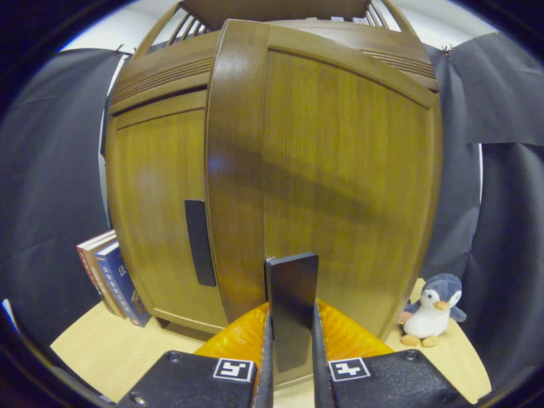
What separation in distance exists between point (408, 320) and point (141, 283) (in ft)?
2.139

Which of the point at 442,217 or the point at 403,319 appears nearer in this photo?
the point at 403,319

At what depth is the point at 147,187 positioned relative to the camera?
303 mm

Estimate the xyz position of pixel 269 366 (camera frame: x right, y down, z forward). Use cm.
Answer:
(-0.3, 7.8, 6.4)

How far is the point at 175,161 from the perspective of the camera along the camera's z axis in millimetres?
285

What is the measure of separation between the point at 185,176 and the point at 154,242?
153 mm

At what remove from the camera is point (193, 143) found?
0.274 meters

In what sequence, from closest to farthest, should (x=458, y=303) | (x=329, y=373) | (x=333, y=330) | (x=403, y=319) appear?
1. (x=329, y=373)
2. (x=333, y=330)
3. (x=403, y=319)
4. (x=458, y=303)

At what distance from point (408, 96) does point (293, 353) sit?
1.030ft

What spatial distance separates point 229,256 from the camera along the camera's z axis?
15.1cm

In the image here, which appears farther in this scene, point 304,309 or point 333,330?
point 304,309

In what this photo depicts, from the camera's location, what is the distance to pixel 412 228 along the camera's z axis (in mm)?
225

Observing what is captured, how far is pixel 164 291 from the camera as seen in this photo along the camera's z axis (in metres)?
0.360

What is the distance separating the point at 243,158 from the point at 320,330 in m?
0.131

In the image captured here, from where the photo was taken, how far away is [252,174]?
0.144 m

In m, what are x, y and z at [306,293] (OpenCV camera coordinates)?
(0.021, 0.062, 0.115)

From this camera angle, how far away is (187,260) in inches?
12.72
